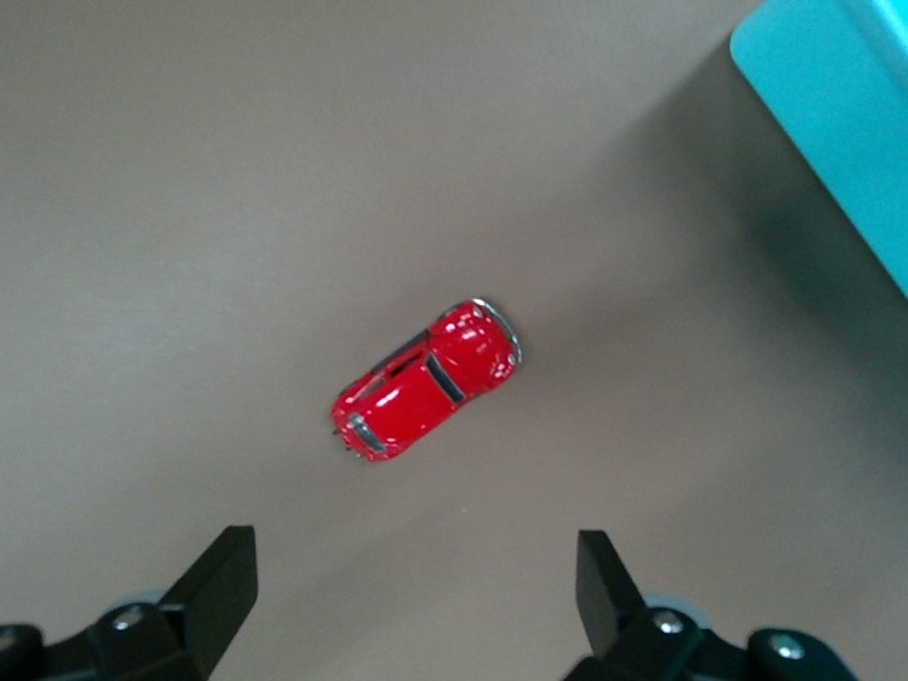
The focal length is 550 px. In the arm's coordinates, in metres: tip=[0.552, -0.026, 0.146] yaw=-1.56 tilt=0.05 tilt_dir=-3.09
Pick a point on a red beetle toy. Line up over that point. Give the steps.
Red beetle toy: pixel (468, 353)
Going straight down, the gripper lands at: (433, 418)
Gap right in the picture: about 0.018 m
Gap up in the picture: about 0.034 m
Picture right, in the arm's axes = (cos(yaw), sin(yaw)) = (cos(-1.56), sin(-1.56)) = (0.011, -1.000)
Picture up, in the arm's axes = (-sin(yaw), cos(yaw)) = (1.000, 0.011)
Move = gap right * picture right + gap up * picture up = 0.018 * (0.011, -1.000) + 0.034 * (1.000, 0.011) = (0.034, -0.018) m
Goal = tip + move = (0.552, -0.026) + (0.034, -0.018) = (0.586, -0.044) m
Distance to move = sqrt(0.034^2 + (-0.018)^2) = 0.038 m
Lined up to begin with (within 0.02 m)? 0.038 >= 0.02, so no
